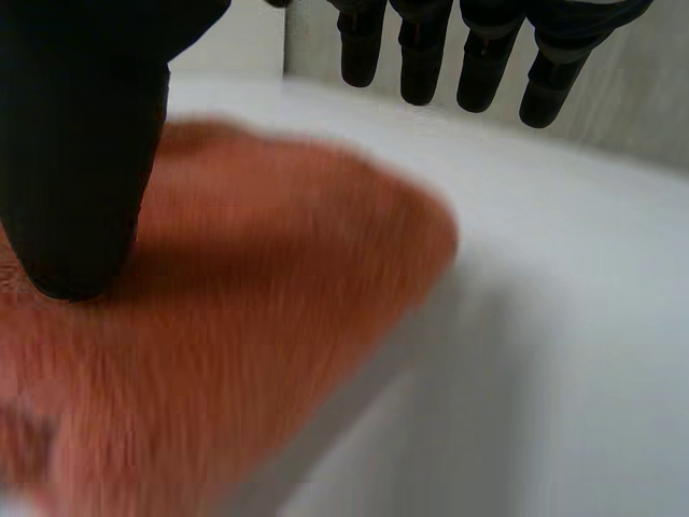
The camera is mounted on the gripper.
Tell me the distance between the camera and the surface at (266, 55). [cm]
Approx. 80.3 cm
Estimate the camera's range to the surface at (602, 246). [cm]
Approx. 31.7 cm
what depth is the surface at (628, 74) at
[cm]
Approx. 49.6 cm
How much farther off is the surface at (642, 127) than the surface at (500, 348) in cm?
Approx. 30.0 cm
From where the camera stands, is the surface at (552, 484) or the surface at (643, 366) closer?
The surface at (552, 484)
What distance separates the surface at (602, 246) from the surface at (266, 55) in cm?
Approx. 70.0 cm
